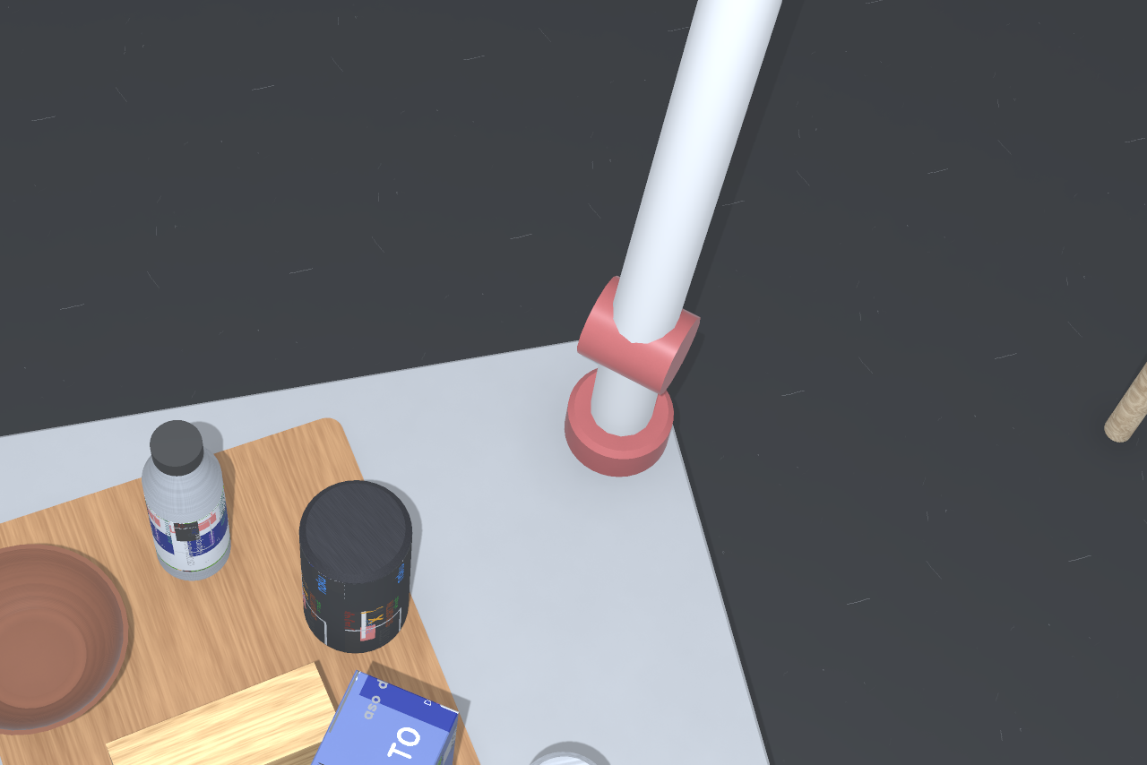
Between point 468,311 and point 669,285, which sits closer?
point 669,285

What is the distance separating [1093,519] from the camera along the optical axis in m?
2.125

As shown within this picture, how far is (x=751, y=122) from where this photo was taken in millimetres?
2311

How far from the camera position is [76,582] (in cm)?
134.1

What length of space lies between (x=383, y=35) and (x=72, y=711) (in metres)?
1.171

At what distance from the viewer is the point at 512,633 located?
1.376 meters

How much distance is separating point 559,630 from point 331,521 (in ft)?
0.626

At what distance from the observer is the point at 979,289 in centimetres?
223.8

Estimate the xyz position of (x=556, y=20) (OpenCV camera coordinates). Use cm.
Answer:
(-1.8, -39.3, 235.1)

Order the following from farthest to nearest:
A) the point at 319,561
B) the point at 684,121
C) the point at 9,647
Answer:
the point at 9,647 > the point at 319,561 > the point at 684,121

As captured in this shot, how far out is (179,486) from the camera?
126.5 cm

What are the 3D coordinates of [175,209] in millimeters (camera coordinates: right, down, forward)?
(-404, -176, 2199)

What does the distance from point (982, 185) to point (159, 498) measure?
1.257 m

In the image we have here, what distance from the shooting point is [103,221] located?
218.5cm

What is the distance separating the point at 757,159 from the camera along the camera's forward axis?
7.509 ft

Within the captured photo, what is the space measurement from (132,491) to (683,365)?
86.8cm

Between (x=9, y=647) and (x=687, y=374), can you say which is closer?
(x=9, y=647)
